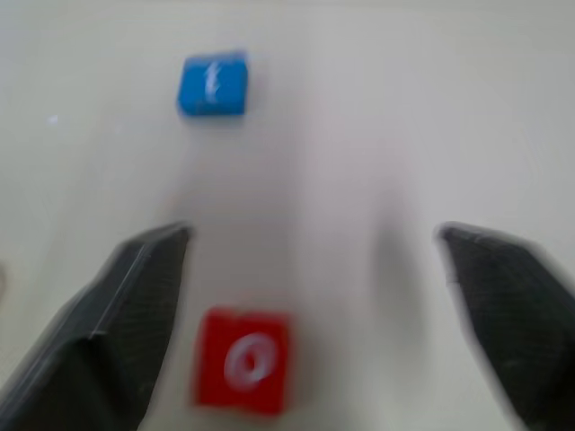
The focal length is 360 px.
The distance between the lens and the spot at [376, 373] is 114 mm.
Comparing the block at [244, 358] with the spot at [289, 275], the object at greater depth is the spot at [289, 275].
The spot at [370, 249] and the block at [244, 358] are 60 mm apart.
The photo places the spot at [147, 369] at a depth of 69 mm.
